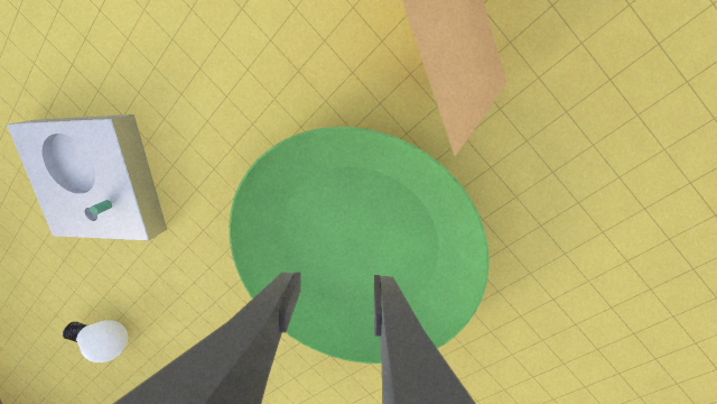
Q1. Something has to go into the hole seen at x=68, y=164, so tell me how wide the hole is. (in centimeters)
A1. 3.9 cm

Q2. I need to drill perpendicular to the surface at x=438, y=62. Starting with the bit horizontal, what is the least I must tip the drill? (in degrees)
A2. 14 deg

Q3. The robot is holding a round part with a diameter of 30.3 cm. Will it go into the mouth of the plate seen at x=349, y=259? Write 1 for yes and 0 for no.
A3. 0

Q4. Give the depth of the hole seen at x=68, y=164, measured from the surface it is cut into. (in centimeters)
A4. 0.6 cm

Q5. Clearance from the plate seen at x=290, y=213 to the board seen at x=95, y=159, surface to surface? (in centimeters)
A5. 6.1 cm

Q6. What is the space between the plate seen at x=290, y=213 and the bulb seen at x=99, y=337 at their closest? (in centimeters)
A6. 13.7 cm

